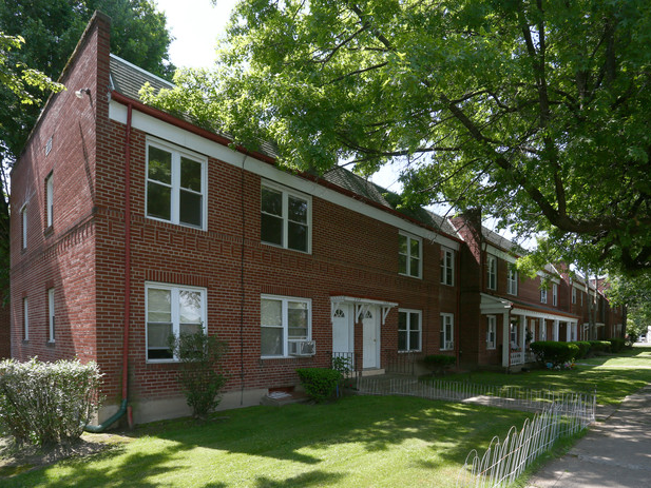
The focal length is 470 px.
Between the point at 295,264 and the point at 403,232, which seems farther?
the point at 403,232

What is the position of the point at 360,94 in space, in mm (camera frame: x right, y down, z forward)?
(845, -3623, 11310)

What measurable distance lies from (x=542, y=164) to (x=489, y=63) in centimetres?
271

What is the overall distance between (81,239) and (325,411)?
628 centimetres

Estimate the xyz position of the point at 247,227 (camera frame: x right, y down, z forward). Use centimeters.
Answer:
(-194, -42, 1168)

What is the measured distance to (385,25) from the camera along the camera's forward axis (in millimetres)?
9360

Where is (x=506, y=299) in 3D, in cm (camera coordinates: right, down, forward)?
(960, 296, 2462)

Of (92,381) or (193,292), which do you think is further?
(193,292)

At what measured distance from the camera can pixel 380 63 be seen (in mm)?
11249

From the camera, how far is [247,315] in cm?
1139

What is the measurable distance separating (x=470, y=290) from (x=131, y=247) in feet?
58.7

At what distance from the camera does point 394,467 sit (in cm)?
637

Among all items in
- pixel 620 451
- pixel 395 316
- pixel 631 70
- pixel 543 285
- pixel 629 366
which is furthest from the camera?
pixel 629 366

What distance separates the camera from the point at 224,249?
11034mm

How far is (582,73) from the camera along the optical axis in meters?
9.48

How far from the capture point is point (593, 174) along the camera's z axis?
10.1m

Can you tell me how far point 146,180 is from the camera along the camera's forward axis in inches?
385

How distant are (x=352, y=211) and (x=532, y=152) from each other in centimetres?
631

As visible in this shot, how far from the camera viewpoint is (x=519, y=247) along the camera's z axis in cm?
1751

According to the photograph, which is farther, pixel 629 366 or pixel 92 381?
pixel 629 366

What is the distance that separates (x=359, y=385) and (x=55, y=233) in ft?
29.2

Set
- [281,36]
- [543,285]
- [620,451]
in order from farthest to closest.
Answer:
[543,285]
[281,36]
[620,451]

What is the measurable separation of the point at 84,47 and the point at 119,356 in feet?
22.1
